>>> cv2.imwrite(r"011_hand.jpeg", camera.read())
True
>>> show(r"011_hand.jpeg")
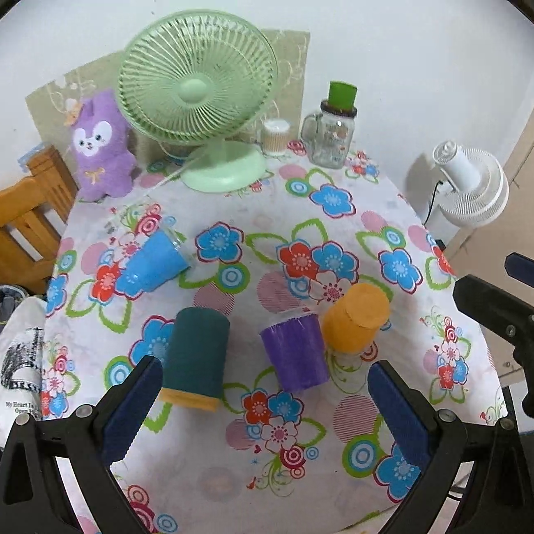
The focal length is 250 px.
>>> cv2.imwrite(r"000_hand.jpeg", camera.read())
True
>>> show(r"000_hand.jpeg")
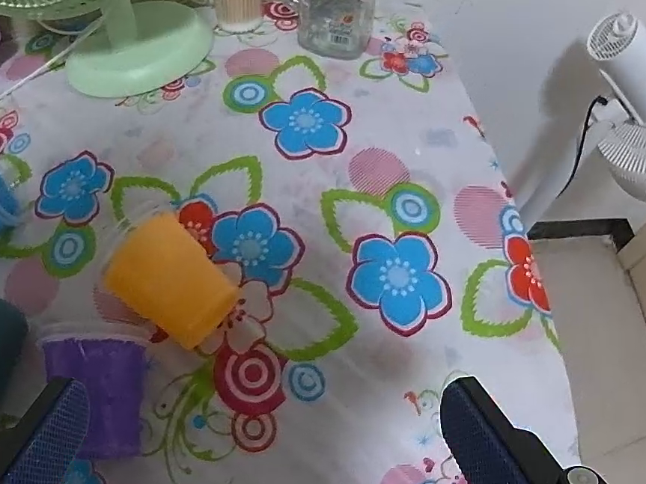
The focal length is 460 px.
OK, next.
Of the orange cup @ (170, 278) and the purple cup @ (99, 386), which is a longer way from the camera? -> orange cup
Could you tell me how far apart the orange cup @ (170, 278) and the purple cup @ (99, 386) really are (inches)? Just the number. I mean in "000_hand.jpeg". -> 3.2
